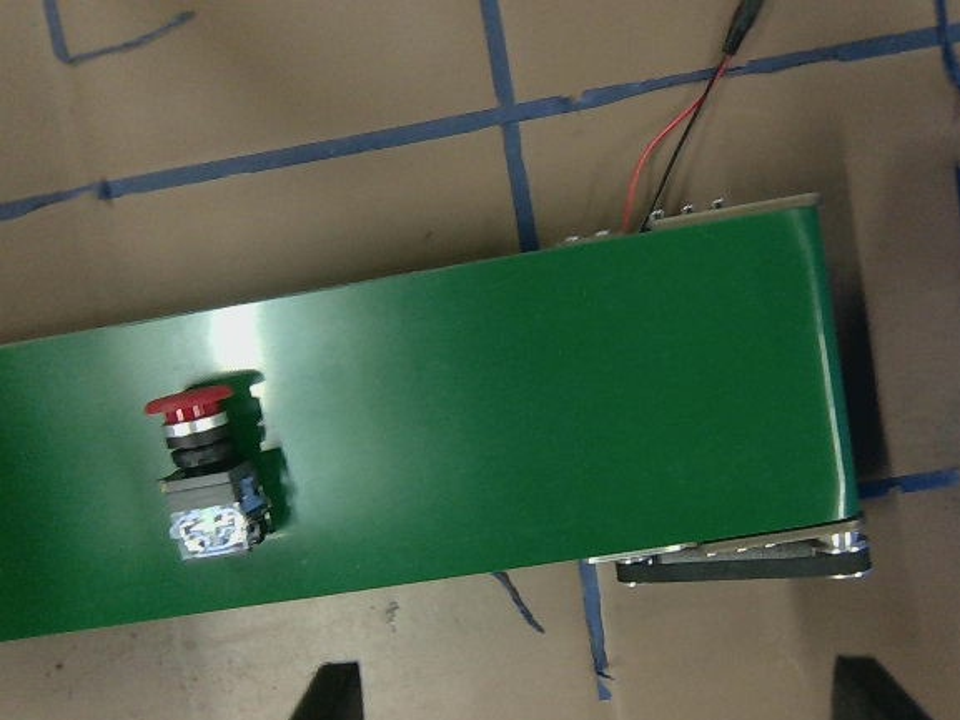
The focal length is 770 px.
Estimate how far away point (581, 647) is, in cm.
45.6
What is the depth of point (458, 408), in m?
0.376
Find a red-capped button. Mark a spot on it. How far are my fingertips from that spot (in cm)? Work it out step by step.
Where the fingertips would meet: pixel (592, 677), depth ≈ 16.0 cm
Red-capped button: pixel (197, 403), depth ≈ 36.5 cm
Forward = object depth - fingertip depth = 36.5 - 16.0 = 20.5 cm
Right of the fingertips ≈ -17.2 cm
Down from the fingertips ≈ -5.6 cm
Distance = √(forward² + right² + down²) = √(20.5² + (-17.2)² + (-5.6)²) = 27.3 cm
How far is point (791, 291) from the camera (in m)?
0.362
